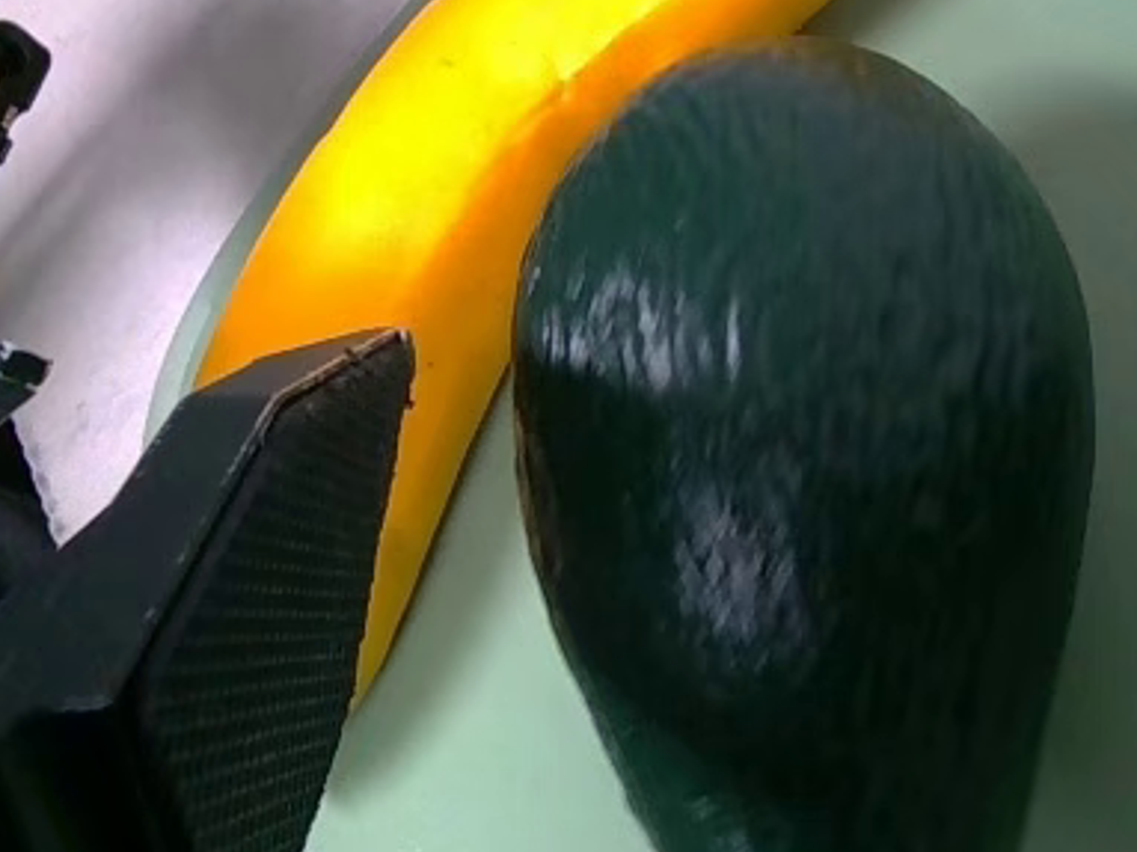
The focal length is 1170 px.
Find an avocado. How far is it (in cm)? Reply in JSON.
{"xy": [808, 402], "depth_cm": 8.8}
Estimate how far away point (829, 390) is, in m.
0.088
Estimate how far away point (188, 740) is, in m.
0.061
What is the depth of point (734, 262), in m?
0.092
